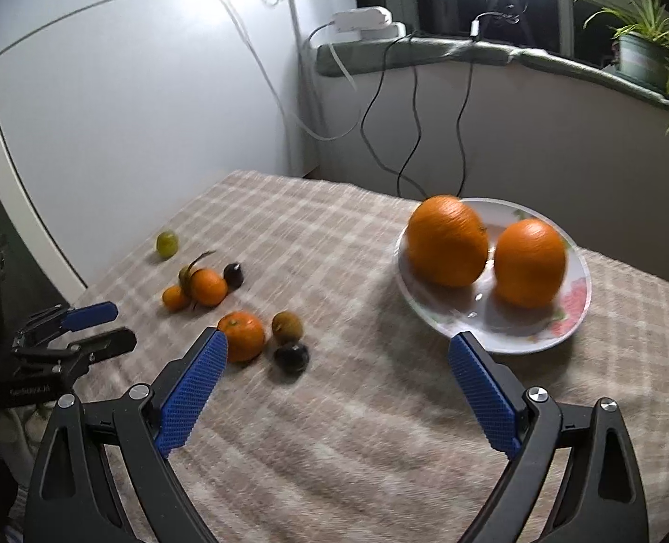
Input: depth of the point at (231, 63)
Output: roughly 419 mm
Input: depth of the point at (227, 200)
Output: roughly 416 mm
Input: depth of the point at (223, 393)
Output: roughly 197 mm
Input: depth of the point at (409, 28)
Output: roughly 443 mm
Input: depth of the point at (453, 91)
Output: roughly 428 mm
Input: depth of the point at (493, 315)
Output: roughly 208 mm
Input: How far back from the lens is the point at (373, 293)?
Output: roughly 253 mm
